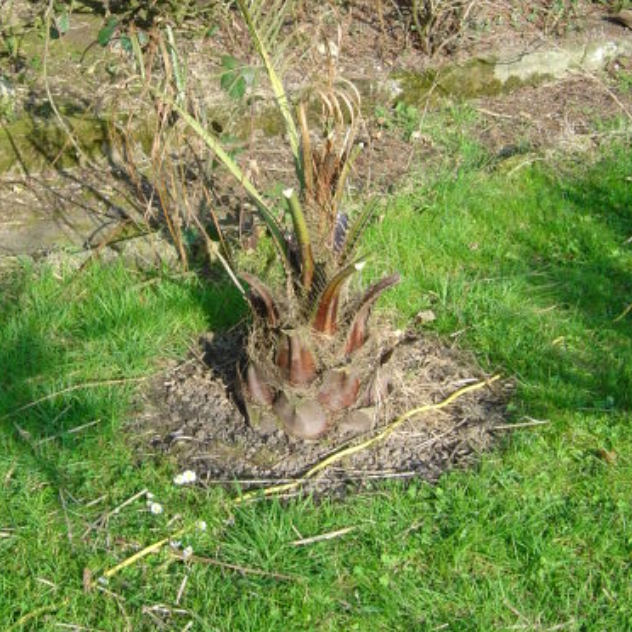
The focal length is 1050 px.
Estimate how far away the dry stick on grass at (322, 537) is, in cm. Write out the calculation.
Endpoints: (290, 546), (356, 529)
True size ≈ 20.5 cm
Apparent size = √((356 - 290)² + (546 - 529)²) = 68 px
Distance from the camera = focal length × true size / apparent size = 1050 × 20.5 / 68 = 316.5 cm
